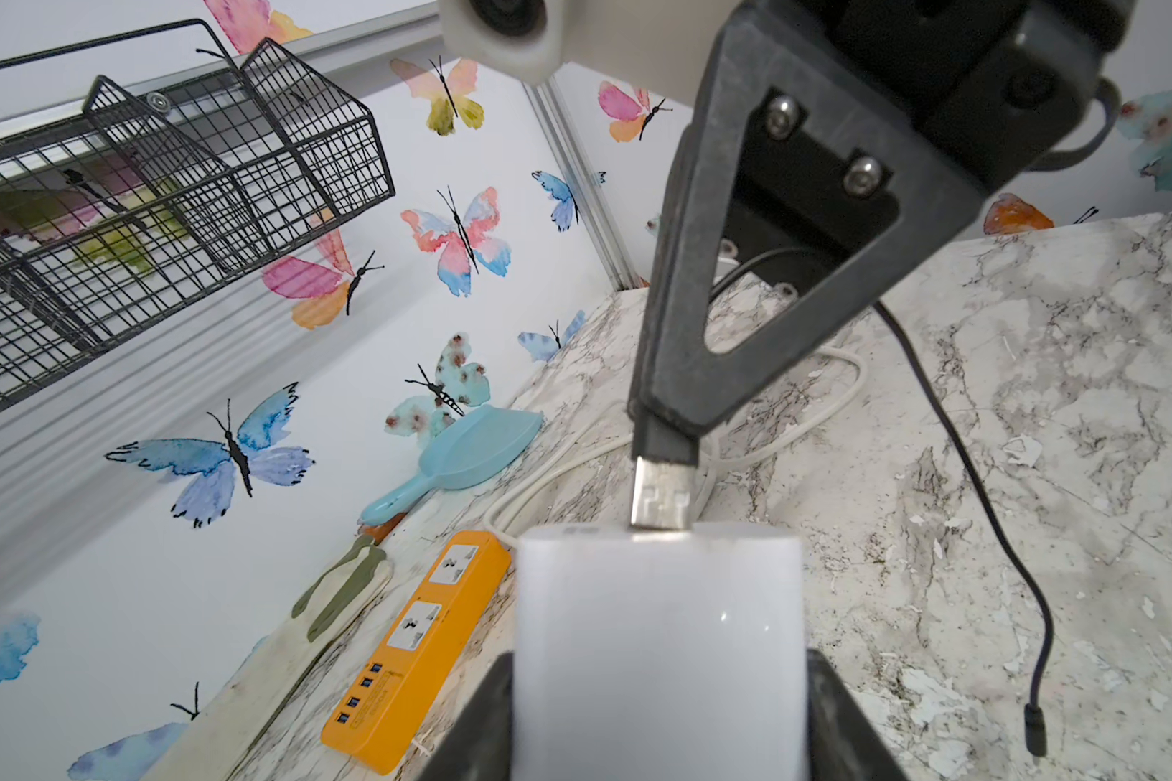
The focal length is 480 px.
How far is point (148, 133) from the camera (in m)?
0.376
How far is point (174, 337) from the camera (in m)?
0.426
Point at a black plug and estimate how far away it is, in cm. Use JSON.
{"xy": [1035, 726], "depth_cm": 21.4}
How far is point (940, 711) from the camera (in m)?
0.230
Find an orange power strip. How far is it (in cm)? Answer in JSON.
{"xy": [379, 714], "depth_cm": 31.1}
